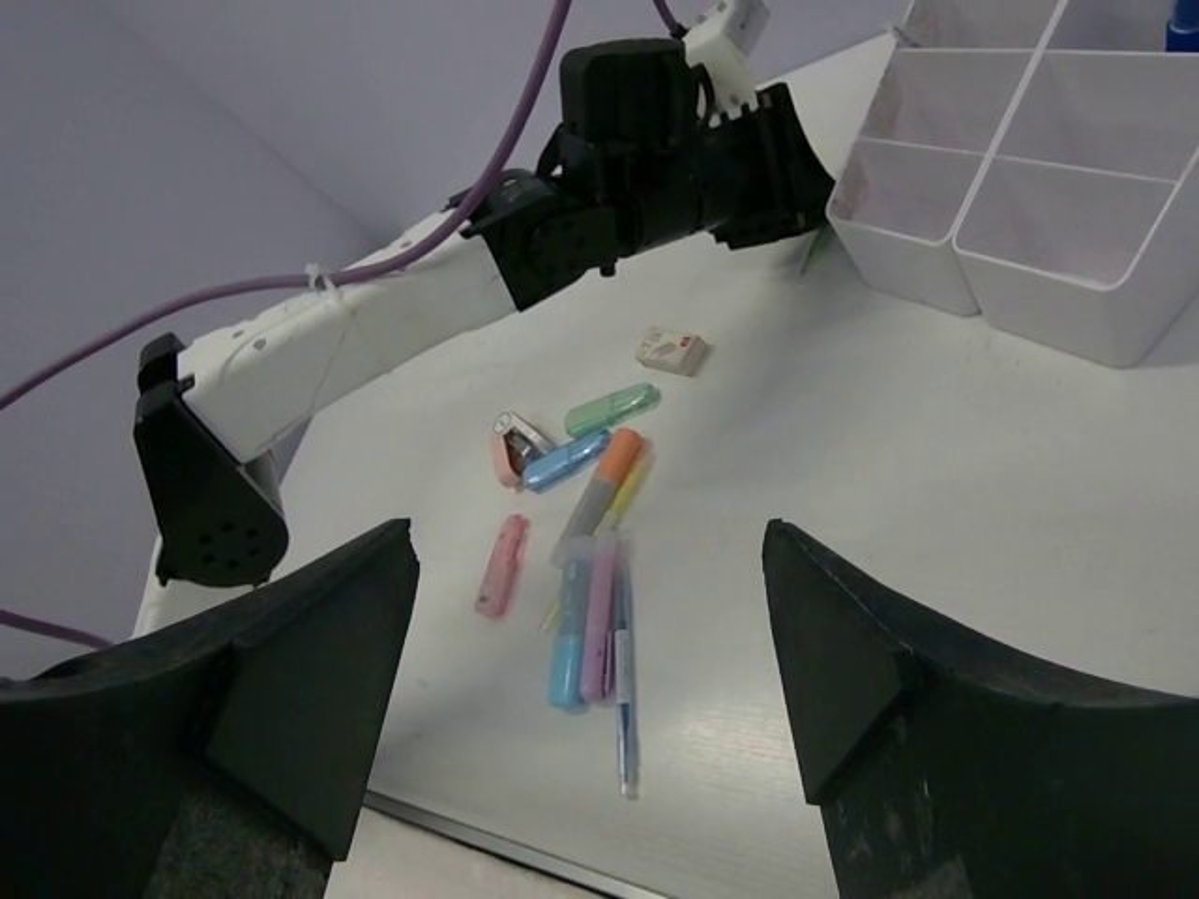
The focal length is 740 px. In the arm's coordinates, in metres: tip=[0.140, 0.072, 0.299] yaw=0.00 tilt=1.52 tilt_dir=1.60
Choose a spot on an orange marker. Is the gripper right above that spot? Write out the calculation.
Orange marker: pixel (626, 444)
Where the gripper would land: (969, 791)
Error right in the image: about -0.173 m
Error up in the image: about 0.260 m
Image right, in the arm's axes = (cos(yaw), sin(yaw)) = (cos(0.00), sin(0.00)) = (1.000, 0.000)
Image up, in the arm's axes = (-sin(yaw), cos(yaw)) = (0.000, 1.000)
Move = error right * image right + error up * image up = -0.173 * (1.000, 0.000) + 0.260 * (0.000, 1.000) = (-0.173, 0.260) m
Target = tip + move = (0.140, 0.072) + (-0.173, 0.260) = (-0.033, 0.332) m
Distance to move = sqrt((-0.173)^2 + 0.260^2) = 0.312 m
Lined up (within 0.02 m)? 0.312 >= 0.02, so no
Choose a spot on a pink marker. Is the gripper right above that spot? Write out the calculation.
Pink marker: pixel (497, 589)
Where the gripper would land: (969, 791)
Error right in the image: about -0.297 m
Error up in the image: about 0.177 m
Image right, in the arm's axes = (cos(yaw), sin(yaw)) = (cos(0.00), sin(0.00)) = (1.000, 0.000)
Image up, in the arm's axes = (-sin(yaw), cos(yaw)) = (0.000, 1.000)
Move = error right * image right + error up * image up = -0.297 * (1.000, 0.000) + 0.177 * (0.000, 1.000) = (-0.297, 0.177) m
Target = tip + move = (0.140, 0.072) + (-0.297, 0.177) = (-0.157, 0.249) m
Distance to move = sqrt((-0.297)^2 + 0.177^2) = 0.346 m
Lined up (within 0.02 m)? 0.346 >= 0.02, so no
